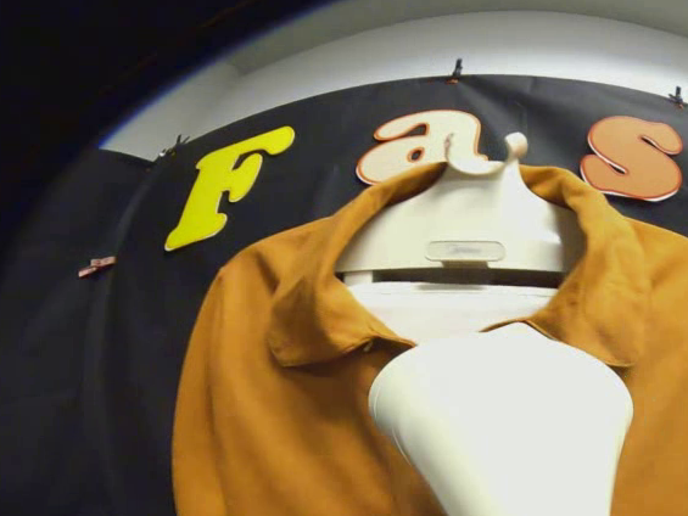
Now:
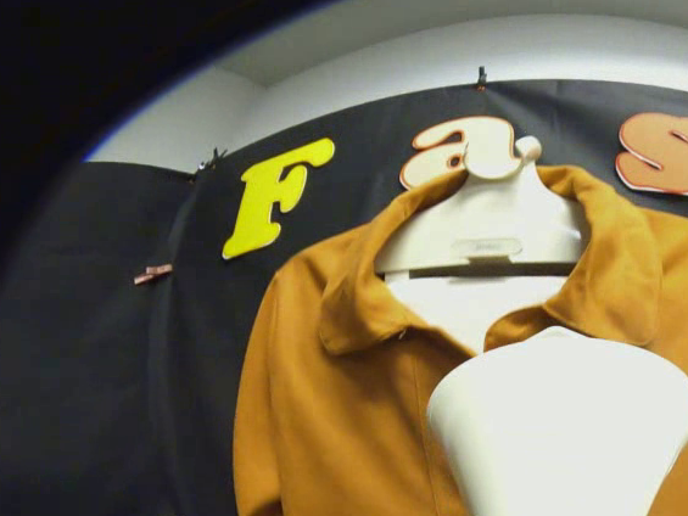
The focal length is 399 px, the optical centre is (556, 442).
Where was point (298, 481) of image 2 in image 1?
[247, 504]
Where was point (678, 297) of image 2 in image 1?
[666, 315]
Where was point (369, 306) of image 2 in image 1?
[330, 312]
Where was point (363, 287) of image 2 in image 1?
[323, 290]
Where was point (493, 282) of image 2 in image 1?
[470, 291]
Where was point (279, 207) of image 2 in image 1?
[228, 197]
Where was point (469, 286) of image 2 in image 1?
[442, 294]
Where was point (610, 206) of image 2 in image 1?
[603, 214]
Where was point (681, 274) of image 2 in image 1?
[668, 290]
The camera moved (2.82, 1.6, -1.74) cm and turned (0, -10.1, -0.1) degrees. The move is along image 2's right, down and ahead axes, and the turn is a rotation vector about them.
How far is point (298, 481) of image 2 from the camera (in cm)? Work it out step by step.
In image 1: (247, 504)
Lens distortion: too large to triangulate
Depth ≈ 25.9 cm
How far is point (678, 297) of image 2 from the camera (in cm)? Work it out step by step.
In image 1: (666, 315)
Lens distortion: too large to triangulate
Depth ≈ 23.3 cm
